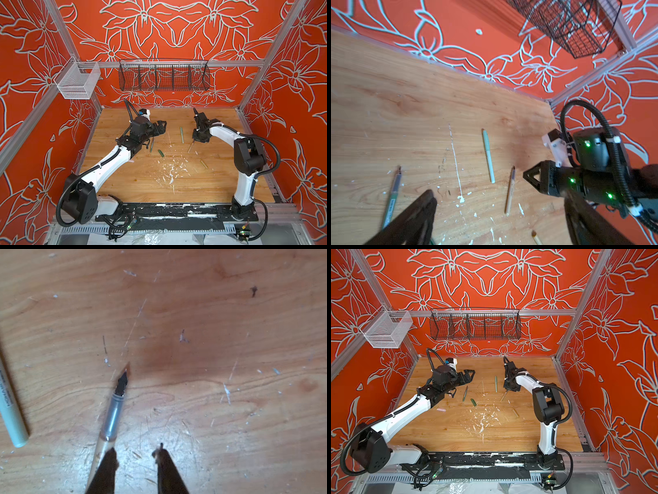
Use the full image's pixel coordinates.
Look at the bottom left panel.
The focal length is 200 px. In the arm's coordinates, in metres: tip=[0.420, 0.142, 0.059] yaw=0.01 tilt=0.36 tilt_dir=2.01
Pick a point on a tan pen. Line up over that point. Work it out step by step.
Tan pen: at (111, 418)
Going straight down, the gripper lands at: (143, 417)
Error right in the picture ≈ -0.020 m
Error up in the picture ≈ 0.003 m
Picture right, in the arm's axes = (cos(yaw), sin(yaw)) = (cos(0.01), sin(0.01)) = (1.000, 0.010)
Picture up, in the arm's axes = (-sin(yaw), cos(yaw)) = (-0.010, 1.000)
Move = error right · picture right + error up · picture up = -0.020 · (1.000, 0.010) + 0.003 · (-0.010, 1.000) = (-0.020, 0.003) m
Target = tip + move = (0.420, 0.142) + (-0.020, 0.003) = (0.400, 0.145) m
Distance to move = √((-0.020)² + 0.003²) = 0.02022 m
Already lined up (within 0.02 m)? 0.02022 ≥ 0.02, so no
